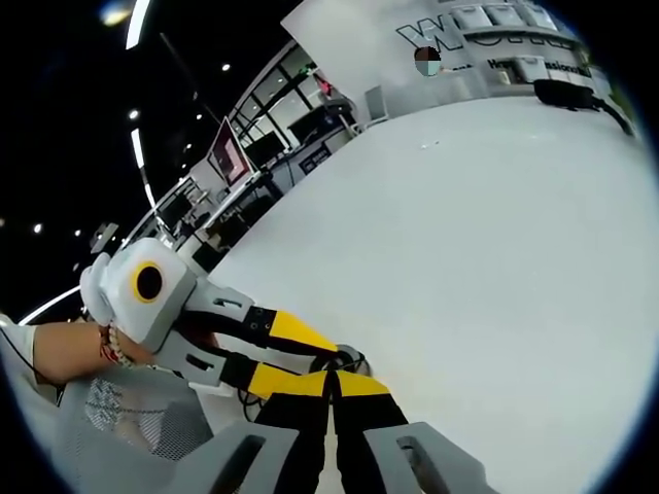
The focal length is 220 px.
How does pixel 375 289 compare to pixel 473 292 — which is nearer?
pixel 473 292

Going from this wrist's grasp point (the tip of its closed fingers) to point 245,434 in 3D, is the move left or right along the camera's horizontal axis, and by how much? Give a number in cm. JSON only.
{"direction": "left", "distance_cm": 2.9}

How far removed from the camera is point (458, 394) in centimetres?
9.4

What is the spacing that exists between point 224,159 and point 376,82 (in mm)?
1846

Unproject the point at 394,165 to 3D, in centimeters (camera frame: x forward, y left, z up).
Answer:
(38.6, -12.5, 19.6)

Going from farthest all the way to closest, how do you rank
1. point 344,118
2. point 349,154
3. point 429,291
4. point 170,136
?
point 170,136 → point 344,118 → point 349,154 → point 429,291

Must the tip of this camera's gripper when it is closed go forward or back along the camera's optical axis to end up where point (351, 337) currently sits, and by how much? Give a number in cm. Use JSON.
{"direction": "forward", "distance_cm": 4.3}

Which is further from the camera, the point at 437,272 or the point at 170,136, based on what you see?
the point at 170,136

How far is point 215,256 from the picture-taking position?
3260 millimetres

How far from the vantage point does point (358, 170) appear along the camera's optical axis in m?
0.47

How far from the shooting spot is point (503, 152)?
0.745 ft

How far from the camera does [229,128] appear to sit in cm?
55.3

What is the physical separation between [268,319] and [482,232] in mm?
196

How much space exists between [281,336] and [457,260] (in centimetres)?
15.0

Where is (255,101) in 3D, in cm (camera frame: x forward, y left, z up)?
(305.7, 140.9, 304.5)

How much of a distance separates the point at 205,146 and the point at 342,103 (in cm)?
369.7

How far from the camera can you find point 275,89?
278.5cm

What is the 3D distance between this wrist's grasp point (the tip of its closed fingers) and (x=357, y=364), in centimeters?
1.3

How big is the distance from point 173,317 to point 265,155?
265.7 cm

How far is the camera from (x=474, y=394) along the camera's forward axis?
0.09 metres

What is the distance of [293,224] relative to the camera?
0.42m

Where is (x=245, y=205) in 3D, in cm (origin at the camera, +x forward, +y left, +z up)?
(260.4, 111.1, 76.7)

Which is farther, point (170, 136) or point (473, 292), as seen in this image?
point (170, 136)

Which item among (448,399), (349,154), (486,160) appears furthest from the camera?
(349,154)

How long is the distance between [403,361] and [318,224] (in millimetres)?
270

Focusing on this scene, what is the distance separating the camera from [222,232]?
325.9 cm

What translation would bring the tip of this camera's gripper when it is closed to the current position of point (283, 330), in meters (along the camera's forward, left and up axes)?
(0.013, 0.036, 0.018)
